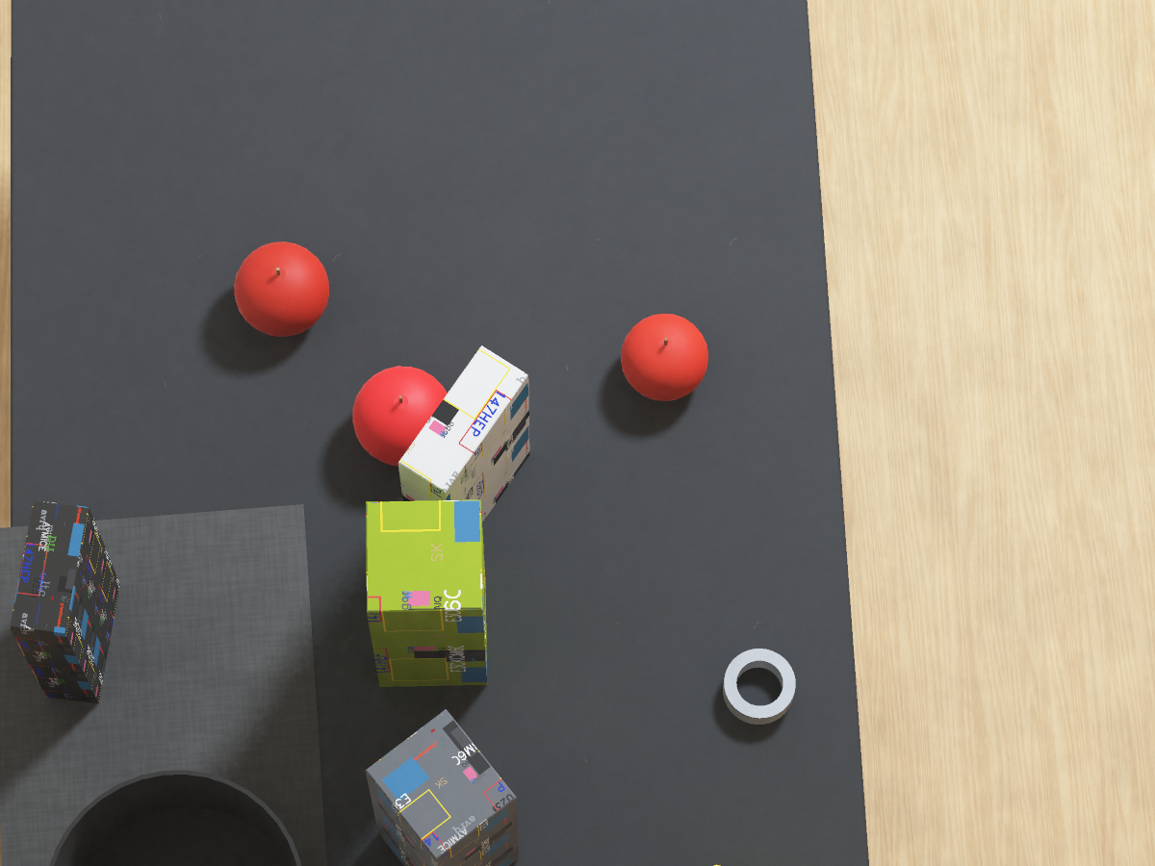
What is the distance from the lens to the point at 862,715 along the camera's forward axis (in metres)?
3.171

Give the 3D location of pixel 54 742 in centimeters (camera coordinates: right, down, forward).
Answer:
(-35.8, 21.2, 254.4)

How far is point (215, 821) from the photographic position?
8.281ft

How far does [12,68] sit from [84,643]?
0.480 meters

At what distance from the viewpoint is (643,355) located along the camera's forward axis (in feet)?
8.463

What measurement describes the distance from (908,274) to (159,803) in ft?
3.454

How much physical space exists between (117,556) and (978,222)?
103.0 centimetres

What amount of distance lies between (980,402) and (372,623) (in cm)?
100.0

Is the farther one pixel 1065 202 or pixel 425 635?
pixel 1065 202

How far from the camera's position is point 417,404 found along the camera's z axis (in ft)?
8.386

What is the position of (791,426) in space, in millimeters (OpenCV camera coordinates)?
(151, -4, 2620)

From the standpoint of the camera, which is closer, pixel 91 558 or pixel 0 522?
pixel 91 558

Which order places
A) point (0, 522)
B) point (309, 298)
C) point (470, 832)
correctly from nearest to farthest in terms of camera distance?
point (470, 832)
point (309, 298)
point (0, 522)

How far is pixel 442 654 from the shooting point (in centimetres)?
247.9

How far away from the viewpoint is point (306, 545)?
8.497ft

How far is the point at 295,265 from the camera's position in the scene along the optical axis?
259.1 centimetres

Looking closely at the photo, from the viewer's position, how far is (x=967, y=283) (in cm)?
329.4

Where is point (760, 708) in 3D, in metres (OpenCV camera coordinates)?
(0.125, 0.188, 2.537)

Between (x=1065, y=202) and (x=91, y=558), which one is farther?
(x=1065, y=202)

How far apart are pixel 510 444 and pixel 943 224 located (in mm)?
891

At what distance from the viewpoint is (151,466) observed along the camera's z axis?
2.607 meters

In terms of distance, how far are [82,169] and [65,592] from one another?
16.24 inches

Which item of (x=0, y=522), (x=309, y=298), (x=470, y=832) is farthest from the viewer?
(x=0, y=522)
